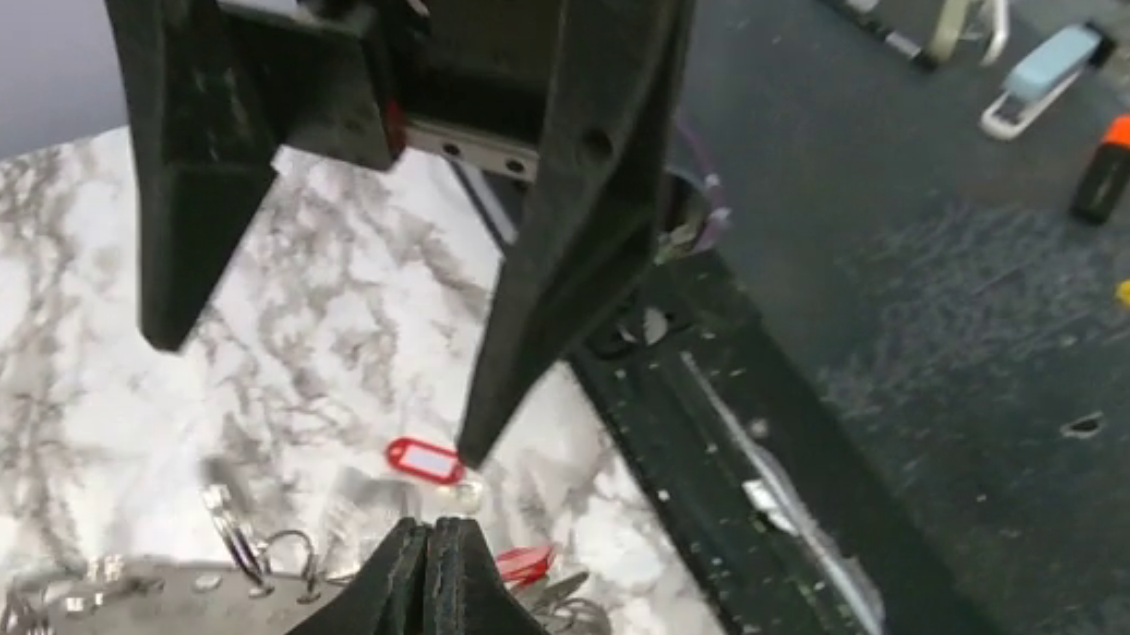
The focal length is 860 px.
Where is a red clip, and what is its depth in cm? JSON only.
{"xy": [415, 457], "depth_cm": 50.5}
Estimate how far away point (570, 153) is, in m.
0.178
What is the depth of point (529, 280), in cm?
19.1
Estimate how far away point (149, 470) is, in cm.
50.6
